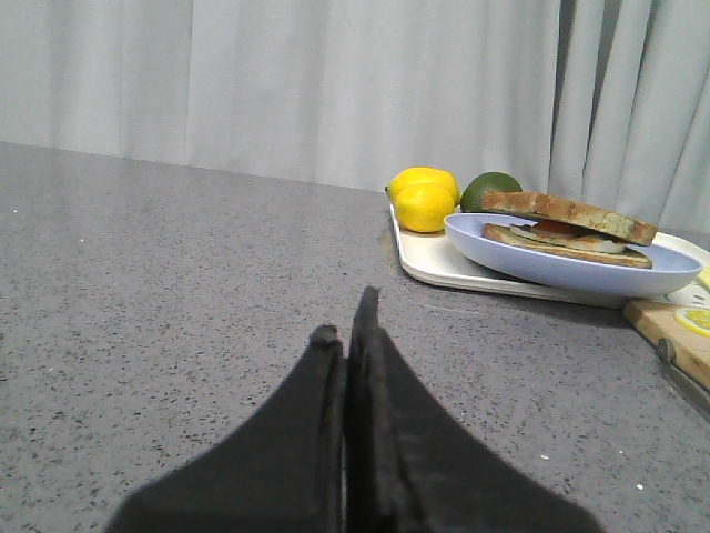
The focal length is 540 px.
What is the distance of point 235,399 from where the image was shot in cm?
28.2

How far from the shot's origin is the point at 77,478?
0.22m

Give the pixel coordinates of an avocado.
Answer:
(488,189)

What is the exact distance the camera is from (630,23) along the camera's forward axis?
0.73 m

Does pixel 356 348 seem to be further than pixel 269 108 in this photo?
No

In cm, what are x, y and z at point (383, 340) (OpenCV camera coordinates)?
(0.6, 2.0, 11.0)

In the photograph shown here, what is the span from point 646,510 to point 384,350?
212mm

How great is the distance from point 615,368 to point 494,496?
34.8 centimetres

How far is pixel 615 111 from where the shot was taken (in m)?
0.77

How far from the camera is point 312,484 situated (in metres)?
0.06

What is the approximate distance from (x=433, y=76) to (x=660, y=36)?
0.31 meters

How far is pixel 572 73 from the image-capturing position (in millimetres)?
744

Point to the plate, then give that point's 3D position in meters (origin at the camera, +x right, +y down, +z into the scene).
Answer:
[571,265], at (0.166, 0.019, 0.419)

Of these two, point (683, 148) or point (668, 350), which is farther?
point (683, 148)

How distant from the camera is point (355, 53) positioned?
2.421 feet

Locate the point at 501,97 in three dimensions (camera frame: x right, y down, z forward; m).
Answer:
(0.203, -0.200, 0.758)

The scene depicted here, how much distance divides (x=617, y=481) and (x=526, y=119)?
58.8 cm

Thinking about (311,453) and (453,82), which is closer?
(311,453)

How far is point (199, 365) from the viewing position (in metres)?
0.31
